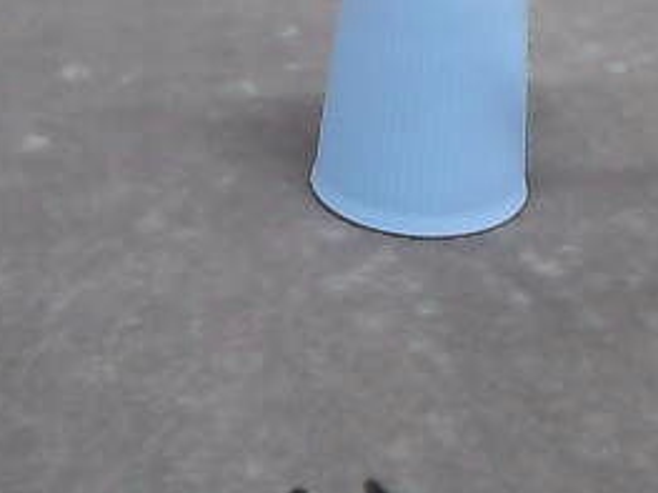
Range to the spot at (58, 191)?
about 43.8 cm
Range to the spot at (514, 304)?
about 38.0 cm
Range to the spot at (133, 153)?
about 46.6 cm
Range to the spot at (346, 471)?
about 30.6 cm
